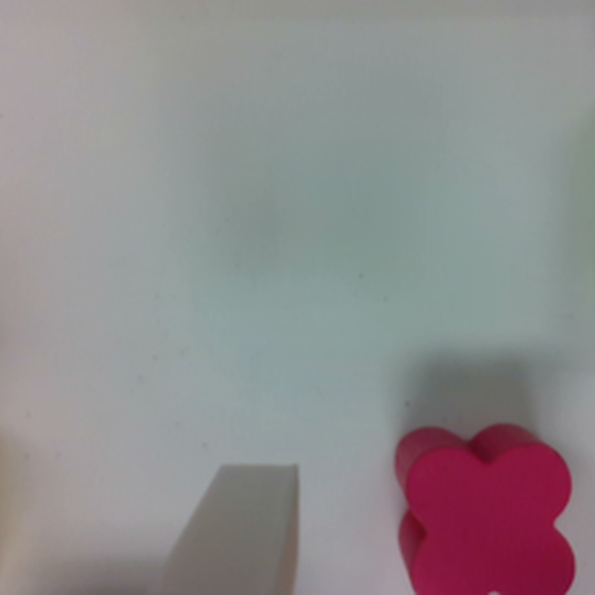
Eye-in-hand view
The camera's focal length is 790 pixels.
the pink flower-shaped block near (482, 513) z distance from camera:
18.9 centimeters.
